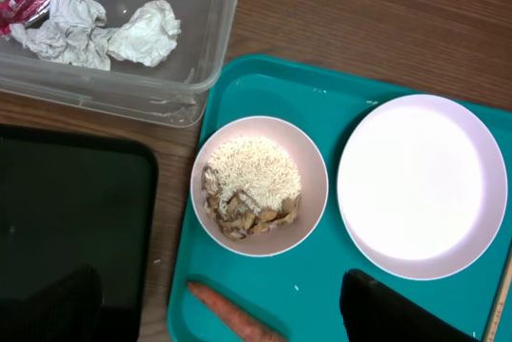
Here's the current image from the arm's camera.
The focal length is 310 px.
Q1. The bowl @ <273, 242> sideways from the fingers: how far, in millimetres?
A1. 46 millimeters right

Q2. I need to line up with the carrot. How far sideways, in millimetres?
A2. 24 millimeters right

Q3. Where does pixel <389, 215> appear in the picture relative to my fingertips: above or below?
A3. above

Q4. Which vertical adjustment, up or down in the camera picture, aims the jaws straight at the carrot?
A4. down

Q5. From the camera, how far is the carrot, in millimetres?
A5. 286 millimeters

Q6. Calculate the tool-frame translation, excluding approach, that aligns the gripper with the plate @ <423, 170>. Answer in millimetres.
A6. 216 millimeters right, 71 millimeters down

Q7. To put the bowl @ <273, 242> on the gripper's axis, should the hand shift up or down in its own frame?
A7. down

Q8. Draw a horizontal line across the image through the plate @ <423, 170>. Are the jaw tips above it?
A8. no

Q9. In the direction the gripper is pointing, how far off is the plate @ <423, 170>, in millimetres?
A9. 227 millimeters

